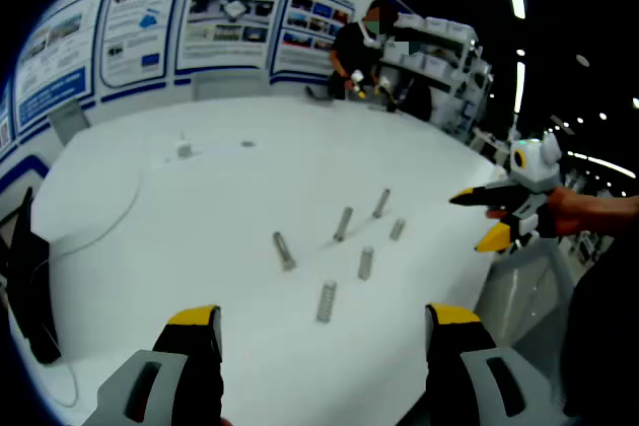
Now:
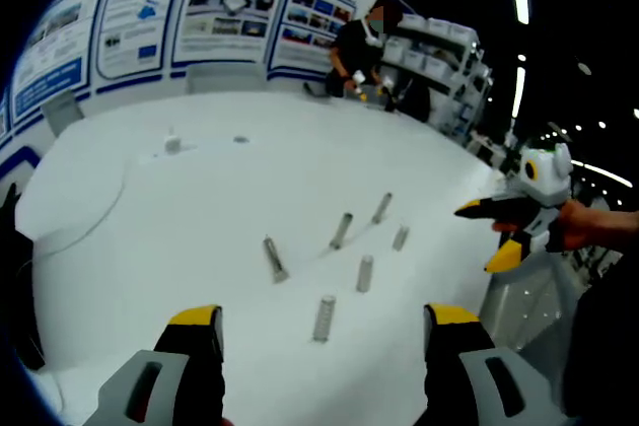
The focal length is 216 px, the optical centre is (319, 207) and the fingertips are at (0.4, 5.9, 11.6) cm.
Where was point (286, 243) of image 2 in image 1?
[293, 236]
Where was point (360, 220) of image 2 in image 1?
[361, 214]
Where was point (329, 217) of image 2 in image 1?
[330, 212]
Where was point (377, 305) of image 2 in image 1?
[378, 291]
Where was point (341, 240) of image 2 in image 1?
[343, 233]
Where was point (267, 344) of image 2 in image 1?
[275, 326]
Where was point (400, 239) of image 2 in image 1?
[396, 230]
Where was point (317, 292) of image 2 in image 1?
[321, 279]
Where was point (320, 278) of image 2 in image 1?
[324, 267]
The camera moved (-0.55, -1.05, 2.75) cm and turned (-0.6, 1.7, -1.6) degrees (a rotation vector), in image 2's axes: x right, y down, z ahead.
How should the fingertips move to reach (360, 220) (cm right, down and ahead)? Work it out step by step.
Match in image 1: (361, 214)
Lens distortion: small
With the camera's turn undone = (361, 214) rotated by (0.6, -1.7, 1.6) degrees = (354, 213)
Disparity in y = 213 − 220 = -7 px, too small to triangulate
Depth ≈ 35.8 cm
Right of the camera = (x − centre x) × depth ÷ focal length = (360 − 319) × 35.8 ÷ 216 = 6.8 cm
Down from the camera = (y − centre y) × depth ÷ focal length = (220 − 207) × 35.8 ÷ 216 = 2.2 cm
Offset = (right, down, depth) − fingertips = (6.8, 2.2, 35.8) − (0.4, 5.9, 11.6) = (6.4, -3.7, 24.2) cm
Is that point where the fingertips would close? no
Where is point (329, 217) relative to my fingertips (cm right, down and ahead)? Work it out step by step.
Match in image 1: (330, 212)
Lens distortion: small
With the camera's turn undone = (330, 212) rotated by (0.6, -1.7, 1.6) degrees = (323, 210)
Disparity in y = 210 − 217 = -7 px, too small to triangulate
Depth ≈ 34.5 cm
Right of the camera = (x − centre x) × depth ÷ focal length = (329 − 319) × 34.5 ÷ 216 = 1.6 cm
Down from the camera = (y − centre y) × depth ÷ focal length = (217 − 207) × 34.5 ÷ 216 = 1.6 cm
Offset = (right, down, depth) − fingertips = (1.6, 1.6, 34.5) − (0.4, 5.9, 11.6) = (1.2, -4.3, 22.9) cm
Is that point where the fingertips would close? no
